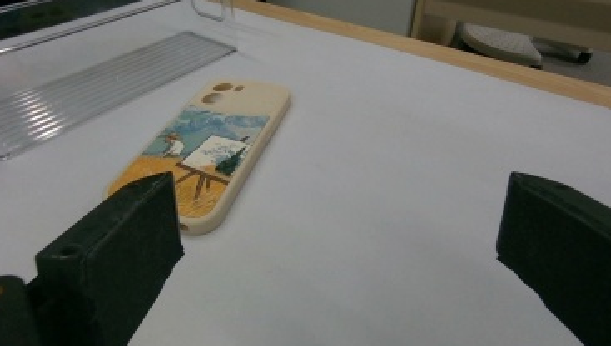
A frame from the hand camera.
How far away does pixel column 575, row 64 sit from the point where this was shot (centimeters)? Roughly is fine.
About 173 centimeters
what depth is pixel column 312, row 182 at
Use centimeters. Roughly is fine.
About 25 centimeters
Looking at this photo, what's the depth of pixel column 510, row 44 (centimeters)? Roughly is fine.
About 165 centimeters
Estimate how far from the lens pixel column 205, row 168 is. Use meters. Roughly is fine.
About 0.24 meters
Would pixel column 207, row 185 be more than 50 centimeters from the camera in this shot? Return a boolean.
False
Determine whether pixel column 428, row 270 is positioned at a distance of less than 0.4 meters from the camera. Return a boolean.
True
